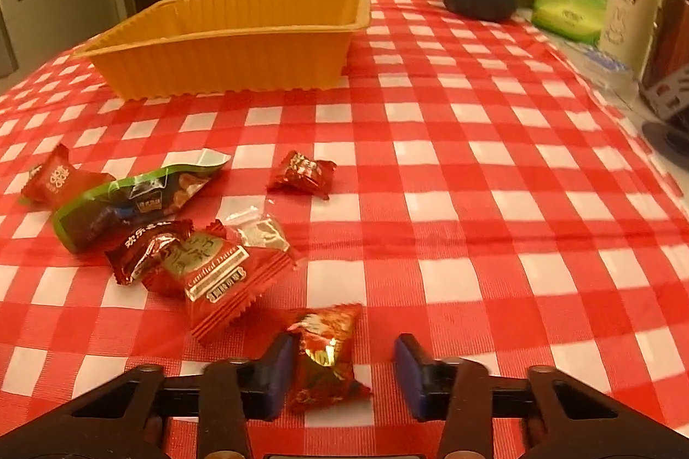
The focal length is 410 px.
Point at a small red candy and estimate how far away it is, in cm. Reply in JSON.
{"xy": [304, 172], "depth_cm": 23.2}
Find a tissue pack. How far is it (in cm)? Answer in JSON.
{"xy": [567, 8], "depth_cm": 47.5}
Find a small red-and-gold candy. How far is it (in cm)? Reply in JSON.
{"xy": [326, 359], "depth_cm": 14.6}
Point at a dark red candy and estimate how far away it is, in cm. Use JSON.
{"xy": [145, 249], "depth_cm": 19.6}
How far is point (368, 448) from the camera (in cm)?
14.3
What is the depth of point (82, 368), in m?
0.161
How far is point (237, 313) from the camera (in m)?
0.158
